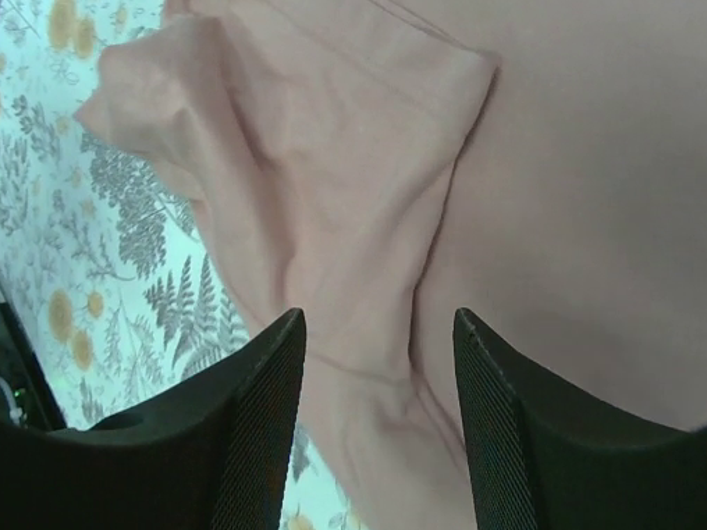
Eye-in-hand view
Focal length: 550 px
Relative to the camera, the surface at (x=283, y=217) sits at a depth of 26.4 centimetres.
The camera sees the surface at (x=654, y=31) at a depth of 15.9 centimetres.
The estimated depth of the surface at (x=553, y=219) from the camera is 18.2 centimetres.
